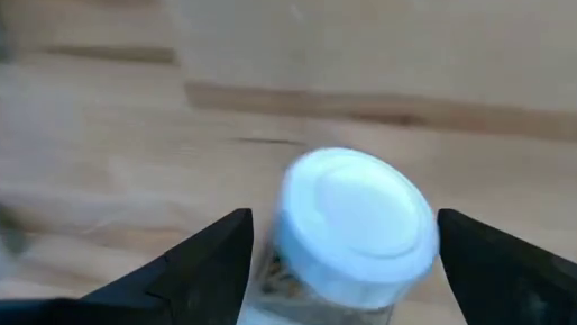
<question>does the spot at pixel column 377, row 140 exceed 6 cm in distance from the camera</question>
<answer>yep</answer>
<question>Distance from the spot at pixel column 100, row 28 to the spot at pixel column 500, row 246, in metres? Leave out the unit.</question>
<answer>0.117</answer>
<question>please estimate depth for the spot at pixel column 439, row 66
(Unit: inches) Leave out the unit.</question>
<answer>3.5</answer>
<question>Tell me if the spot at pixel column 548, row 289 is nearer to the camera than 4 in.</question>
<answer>yep</answer>
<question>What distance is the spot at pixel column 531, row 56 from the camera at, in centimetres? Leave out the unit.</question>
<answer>8.2</answer>
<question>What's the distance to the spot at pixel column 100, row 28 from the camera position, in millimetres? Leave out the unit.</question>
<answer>105</answer>
